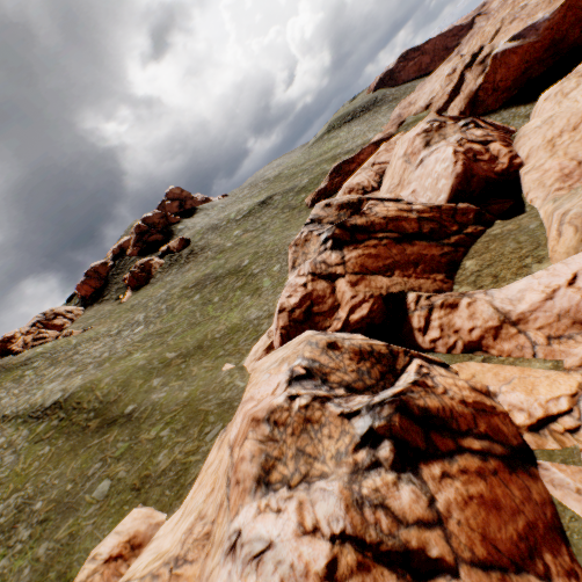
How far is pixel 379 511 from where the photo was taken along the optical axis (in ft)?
31.7

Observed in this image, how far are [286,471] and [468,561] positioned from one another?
5.28 meters

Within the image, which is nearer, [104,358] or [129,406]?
[129,406]

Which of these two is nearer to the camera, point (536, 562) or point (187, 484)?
point (536, 562)

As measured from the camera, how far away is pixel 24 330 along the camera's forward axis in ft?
201

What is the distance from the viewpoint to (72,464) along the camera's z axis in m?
28.3

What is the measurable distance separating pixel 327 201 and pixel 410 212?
708 centimetres

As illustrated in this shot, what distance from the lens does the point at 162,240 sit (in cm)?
6891

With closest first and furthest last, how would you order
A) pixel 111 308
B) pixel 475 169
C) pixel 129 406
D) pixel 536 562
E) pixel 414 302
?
1. pixel 536 562
2. pixel 414 302
3. pixel 475 169
4. pixel 129 406
5. pixel 111 308

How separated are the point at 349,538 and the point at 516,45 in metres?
49.3

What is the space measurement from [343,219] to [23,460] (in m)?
31.3

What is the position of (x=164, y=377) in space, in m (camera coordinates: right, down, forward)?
(-10.36, 7.05, 32.17)

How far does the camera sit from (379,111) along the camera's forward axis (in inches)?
2820

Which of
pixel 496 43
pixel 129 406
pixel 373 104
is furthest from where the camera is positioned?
pixel 373 104

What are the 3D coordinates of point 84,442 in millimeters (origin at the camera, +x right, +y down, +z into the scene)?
(-15366, 11247, 29910)

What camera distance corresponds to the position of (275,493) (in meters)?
11.5

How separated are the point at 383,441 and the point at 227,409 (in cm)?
1550

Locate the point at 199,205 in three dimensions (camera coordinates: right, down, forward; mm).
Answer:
(-18833, -18147, 79097)

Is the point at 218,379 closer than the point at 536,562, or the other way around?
the point at 536,562

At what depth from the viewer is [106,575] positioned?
17.3 meters

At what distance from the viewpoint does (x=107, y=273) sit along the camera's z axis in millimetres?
71831

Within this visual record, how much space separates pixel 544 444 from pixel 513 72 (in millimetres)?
43231

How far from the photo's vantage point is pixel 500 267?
2080 centimetres
